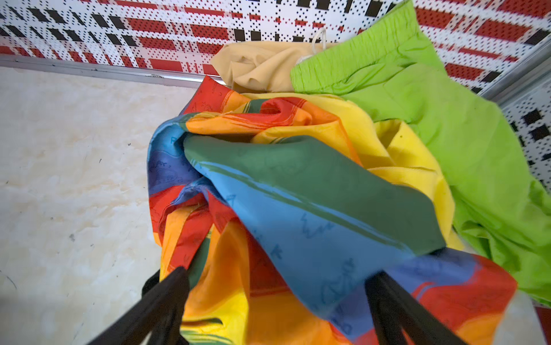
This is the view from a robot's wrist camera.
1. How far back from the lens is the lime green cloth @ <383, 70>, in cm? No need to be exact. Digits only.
30
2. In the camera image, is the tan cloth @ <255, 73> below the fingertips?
no
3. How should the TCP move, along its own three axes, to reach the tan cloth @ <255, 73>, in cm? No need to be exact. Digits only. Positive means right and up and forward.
-4, 7, 31
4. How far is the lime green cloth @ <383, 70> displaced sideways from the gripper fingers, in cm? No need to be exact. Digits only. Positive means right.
17
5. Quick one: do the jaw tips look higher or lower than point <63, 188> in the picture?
lower
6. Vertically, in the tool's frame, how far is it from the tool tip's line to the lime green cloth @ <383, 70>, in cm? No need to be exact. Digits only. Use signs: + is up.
8
